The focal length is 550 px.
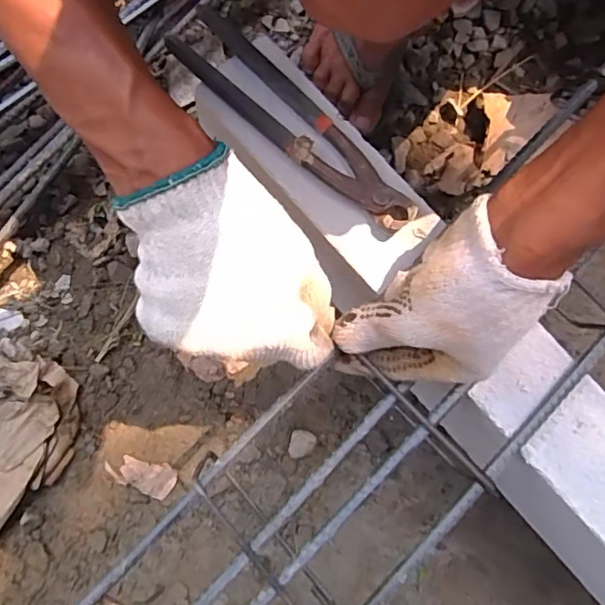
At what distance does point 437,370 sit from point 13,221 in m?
0.392

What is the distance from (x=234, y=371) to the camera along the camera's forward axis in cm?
60.0

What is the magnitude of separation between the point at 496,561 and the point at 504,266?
1.423 feet

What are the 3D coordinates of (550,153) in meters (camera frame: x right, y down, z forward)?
(0.133, -0.082, 0.293)

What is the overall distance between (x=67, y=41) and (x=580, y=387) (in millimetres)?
399

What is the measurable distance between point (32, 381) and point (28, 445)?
6.4 cm

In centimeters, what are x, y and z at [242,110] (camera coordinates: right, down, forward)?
(-4.5, -14.3, 38.9)

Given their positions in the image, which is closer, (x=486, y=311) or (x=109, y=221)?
(x=486, y=311)

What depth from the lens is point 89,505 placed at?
0.585 meters

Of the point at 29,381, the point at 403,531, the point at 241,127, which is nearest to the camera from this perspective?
the point at 241,127

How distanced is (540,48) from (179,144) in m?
0.514

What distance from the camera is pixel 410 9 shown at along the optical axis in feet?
0.736

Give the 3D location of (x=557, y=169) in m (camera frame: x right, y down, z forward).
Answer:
(0.131, -0.070, 0.283)

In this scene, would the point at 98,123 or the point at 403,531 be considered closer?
the point at 98,123

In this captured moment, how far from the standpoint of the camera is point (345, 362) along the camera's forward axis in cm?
39.3

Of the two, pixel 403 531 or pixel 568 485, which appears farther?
pixel 403 531

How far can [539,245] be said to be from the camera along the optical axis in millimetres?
282

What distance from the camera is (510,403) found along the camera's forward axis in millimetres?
409

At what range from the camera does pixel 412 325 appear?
13.08 inches

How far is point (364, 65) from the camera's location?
0.543 m

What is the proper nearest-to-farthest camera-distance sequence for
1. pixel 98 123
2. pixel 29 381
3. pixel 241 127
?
pixel 98 123 → pixel 241 127 → pixel 29 381

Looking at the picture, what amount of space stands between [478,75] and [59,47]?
1.628 feet

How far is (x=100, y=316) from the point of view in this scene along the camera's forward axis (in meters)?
0.583
